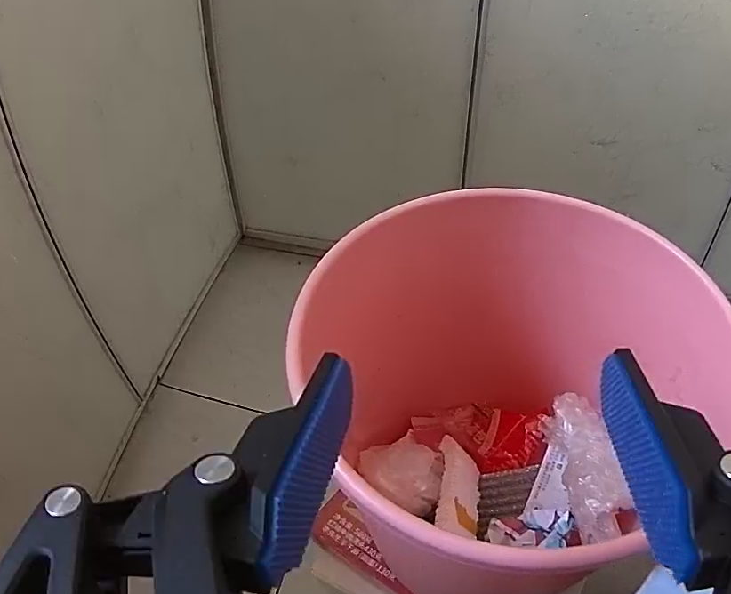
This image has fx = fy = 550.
Tell me how much more distant pixel (485, 452) is than pixel (317, 403). Measure in mm.

292 millimetres

Okay, how far behind pixel (649, 397) does pixel (223, 234) sit (mm)?

810 millimetres

Report the depth value at pixel (693, 279). Measure in mm.

262 millimetres

